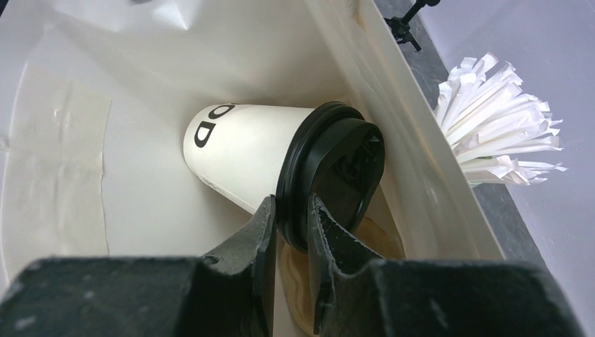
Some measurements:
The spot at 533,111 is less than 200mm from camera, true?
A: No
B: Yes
A: No
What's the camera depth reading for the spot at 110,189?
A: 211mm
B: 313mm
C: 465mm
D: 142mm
A: 211mm
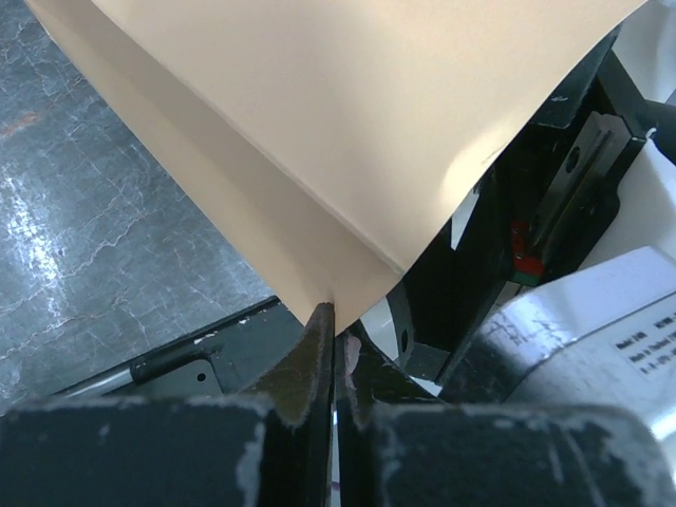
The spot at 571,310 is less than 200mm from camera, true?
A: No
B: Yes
B: Yes
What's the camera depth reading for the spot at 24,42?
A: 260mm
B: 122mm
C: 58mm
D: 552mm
A: 260mm
